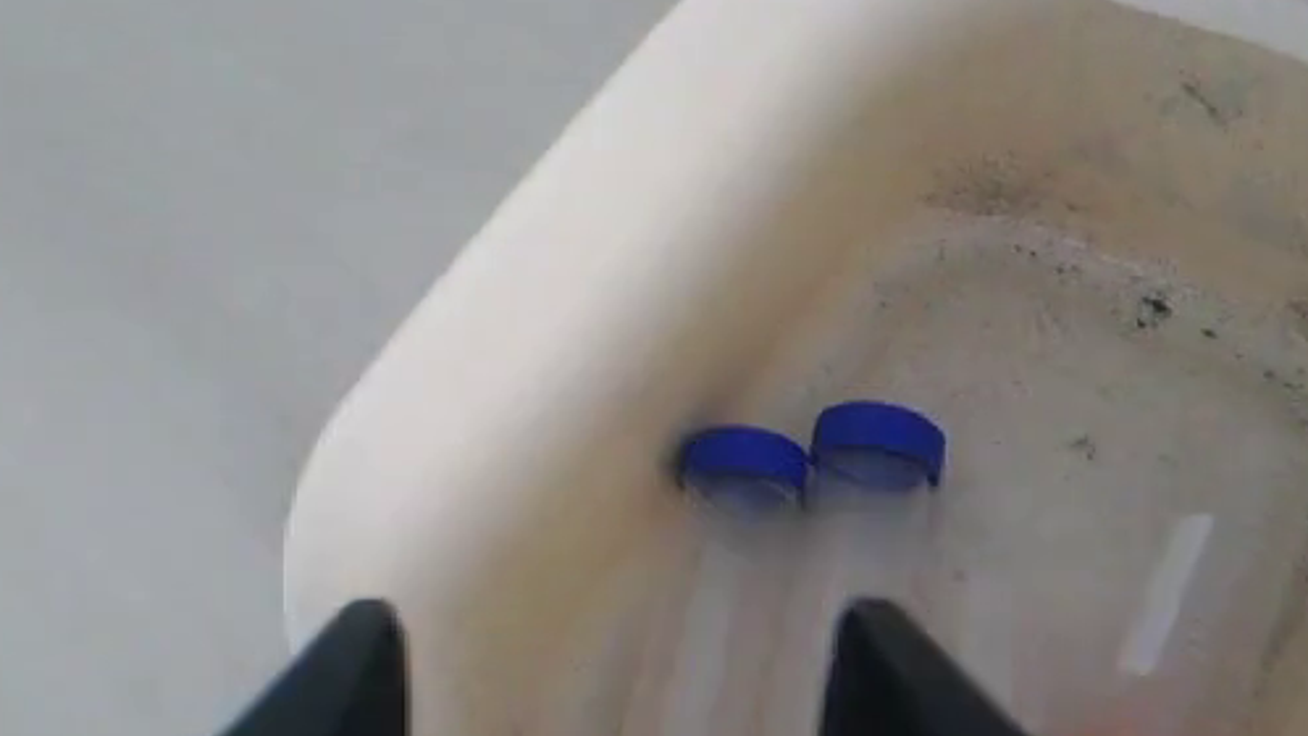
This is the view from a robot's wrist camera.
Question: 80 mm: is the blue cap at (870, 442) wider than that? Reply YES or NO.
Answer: NO

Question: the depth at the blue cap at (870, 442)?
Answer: ~34.8 cm

